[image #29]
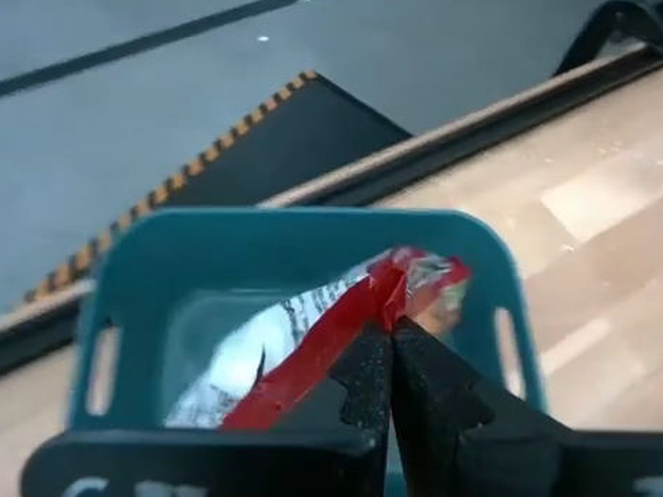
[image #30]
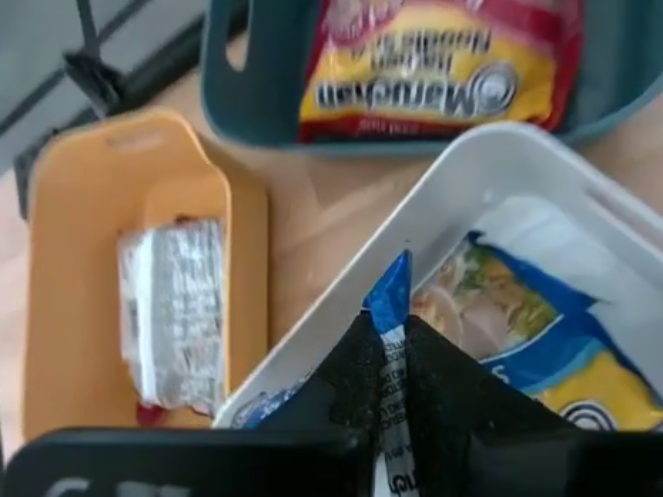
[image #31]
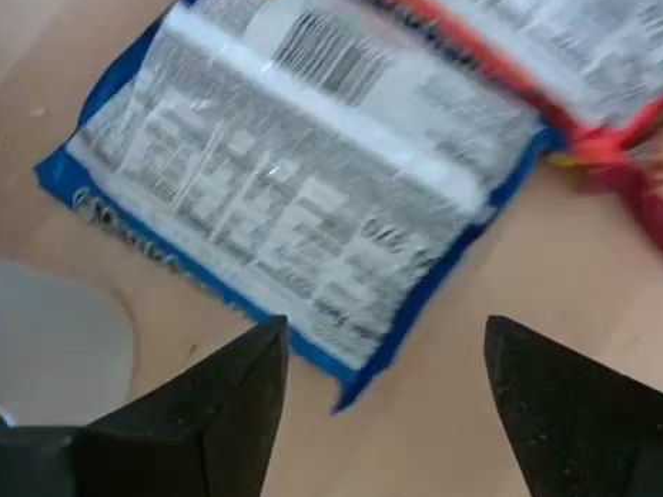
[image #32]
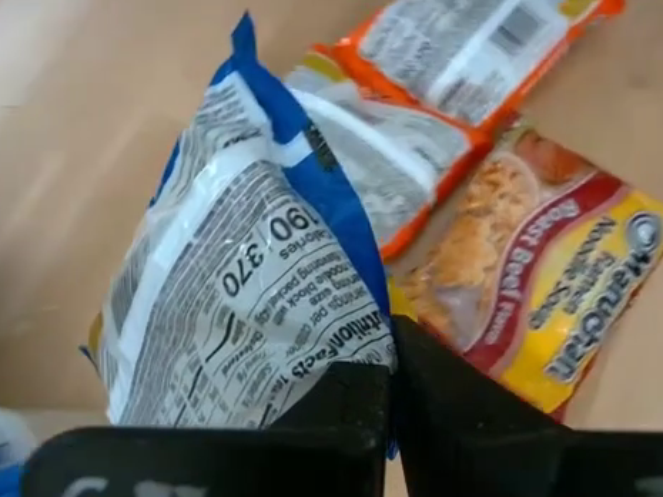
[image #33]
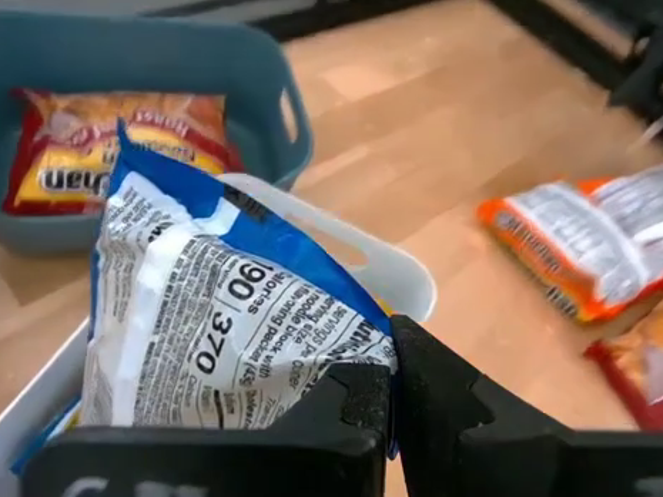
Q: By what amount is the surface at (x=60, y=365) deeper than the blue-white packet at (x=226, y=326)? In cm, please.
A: 9.2 centimeters.
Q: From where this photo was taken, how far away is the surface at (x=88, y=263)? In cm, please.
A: 29.5 centimeters.
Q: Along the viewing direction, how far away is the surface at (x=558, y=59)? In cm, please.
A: 60.6 centimeters.
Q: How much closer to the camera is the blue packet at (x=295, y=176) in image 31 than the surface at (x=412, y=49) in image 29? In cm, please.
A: 157.4 centimeters.
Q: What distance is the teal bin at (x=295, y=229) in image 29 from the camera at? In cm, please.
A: 25.4 centimeters.
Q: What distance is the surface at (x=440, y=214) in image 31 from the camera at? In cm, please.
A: 13.0 centimeters.
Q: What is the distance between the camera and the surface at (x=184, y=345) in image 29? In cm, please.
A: 28.3 centimeters.
